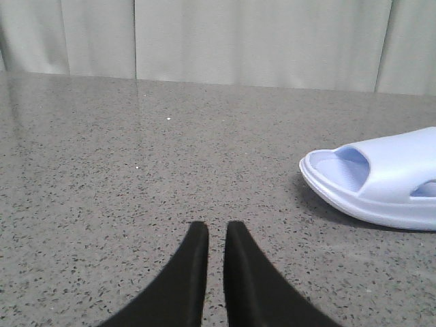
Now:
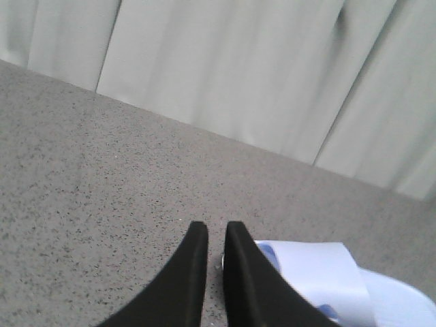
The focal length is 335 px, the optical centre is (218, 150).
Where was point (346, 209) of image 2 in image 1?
[426, 120]
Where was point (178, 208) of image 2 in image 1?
[241, 145]
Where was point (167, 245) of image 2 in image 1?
[239, 173]
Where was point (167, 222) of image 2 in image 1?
[233, 157]
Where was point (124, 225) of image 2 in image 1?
[191, 164]
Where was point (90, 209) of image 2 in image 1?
[155, 158]
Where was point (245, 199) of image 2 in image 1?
[309, 129]
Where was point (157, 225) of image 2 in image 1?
[224, 160]
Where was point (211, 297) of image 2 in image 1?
[297, 206]
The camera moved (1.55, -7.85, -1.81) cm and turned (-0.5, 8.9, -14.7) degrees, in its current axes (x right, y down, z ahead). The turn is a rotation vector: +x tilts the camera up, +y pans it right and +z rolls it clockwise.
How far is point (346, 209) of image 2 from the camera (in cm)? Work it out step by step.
Same point in image 1: (426, 120)
Lens distortion: small
Corrected for the turn = (426, 120) rotated by (0.5, -8.9, 14.7) degrees = (361, 163)
Disparity in y = 163 - 209 = -46 px
Pixels from centre = 163 - 150 = 13 px
Depth = (focal length * move down - pixels from centre * move ahead) / disparity = (335 * (-7.85) - 13 * (-1.81)) / (-46) = (-2629.75 - (-23.53)) / (-46) = -2606.22 / (-46) = 56.7 cm
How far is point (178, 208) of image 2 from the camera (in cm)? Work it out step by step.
Same point in image 1: (241, 145)
Lens distortion: small
Corrected for the turn = (241, 145) rotated by (0.5, -8.9, 14.7) degrees = (190, 141)
Disparity in y = 141 - 208 = -67 px
Pixels from centre = 141 - 150 = -9 px
Depth = (focal length * move down - pixels from centre * move ahead) / disparity = (335 * (-7.85) - (-9) * (-1.81)) / (-67) = (-2629.75 - 16.29) / (-67) = -2646.04 / (-67) = 39.5 cm
